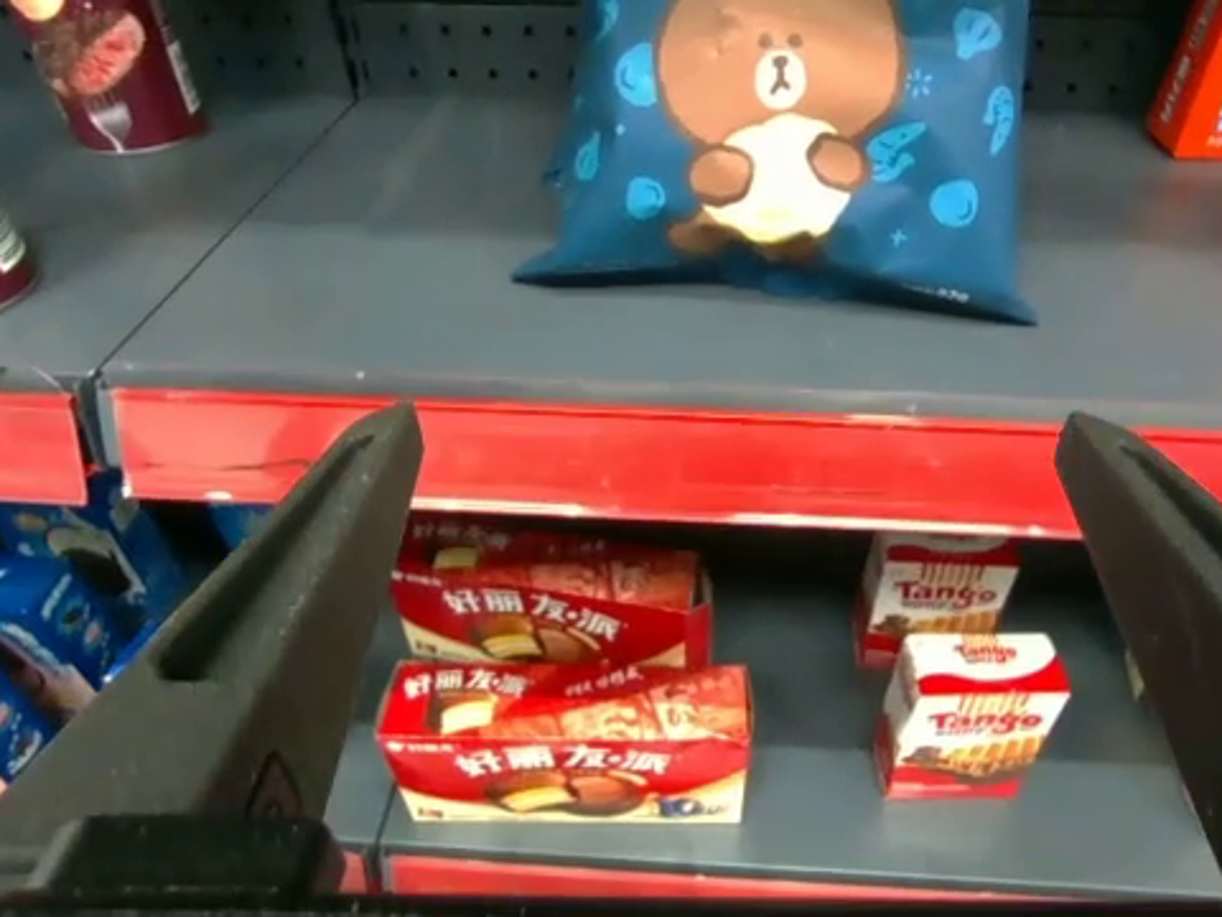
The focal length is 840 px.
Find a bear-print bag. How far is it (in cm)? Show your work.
Position in the image: (782, 161)
Edges: (551, 161), (1017, 161)
Span in pixels = 1017 - 551 = 466 px
Actual span: about 17.6 cm
Distance from the camera = focal length * actual span / span in pixels = 840 * 17.6 / 466 = 31.7 cm
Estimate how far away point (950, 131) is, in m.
0.291
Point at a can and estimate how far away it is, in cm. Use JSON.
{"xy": [110, 59], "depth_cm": 43.3}
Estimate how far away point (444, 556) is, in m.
0.642
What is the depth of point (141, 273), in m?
0.359
